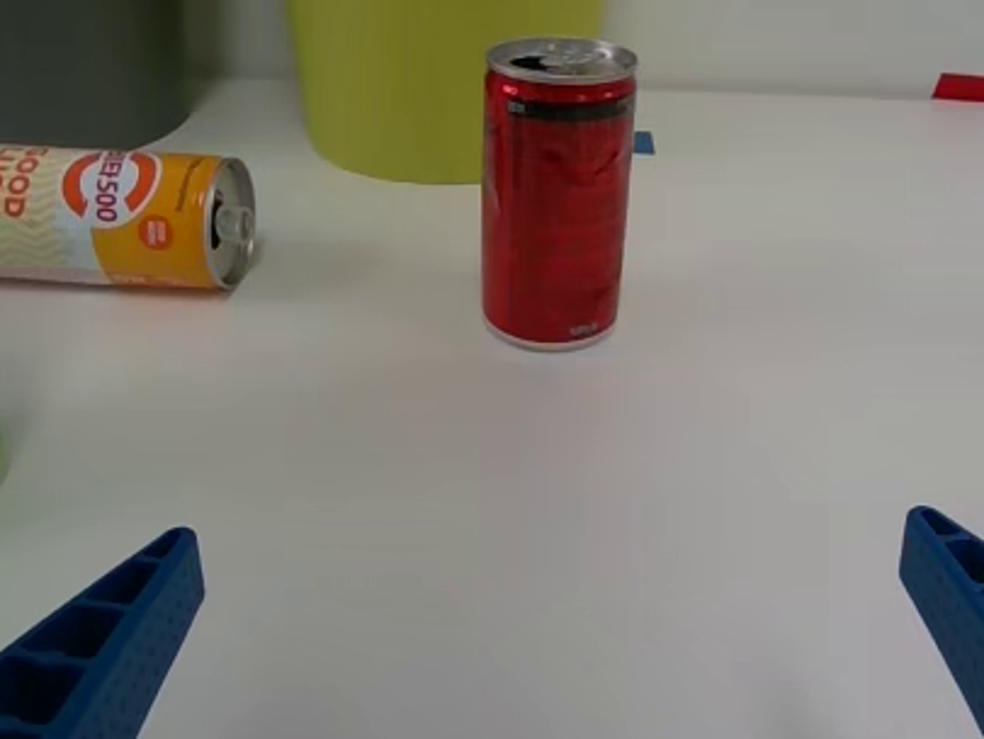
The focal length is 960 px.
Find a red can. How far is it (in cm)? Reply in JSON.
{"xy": [557, 139], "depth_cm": 31.1}
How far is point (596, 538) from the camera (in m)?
0.272
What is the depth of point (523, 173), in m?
0.320
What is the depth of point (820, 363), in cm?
35.8
